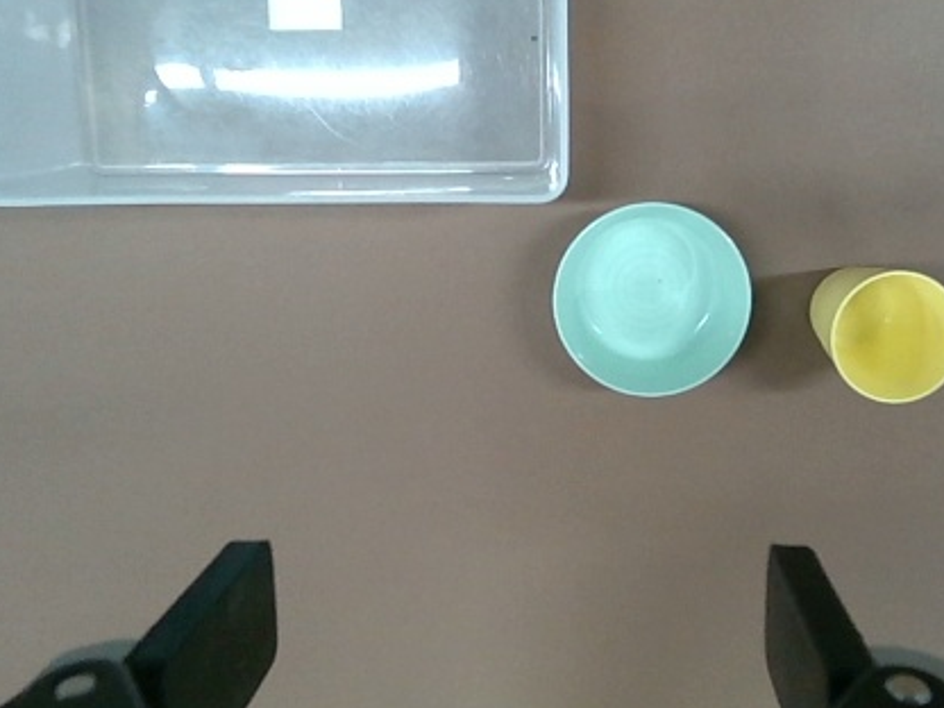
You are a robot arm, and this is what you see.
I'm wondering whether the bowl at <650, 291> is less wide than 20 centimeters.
Yes.
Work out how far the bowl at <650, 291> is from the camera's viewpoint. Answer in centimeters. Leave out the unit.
57
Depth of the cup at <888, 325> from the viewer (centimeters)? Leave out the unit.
56
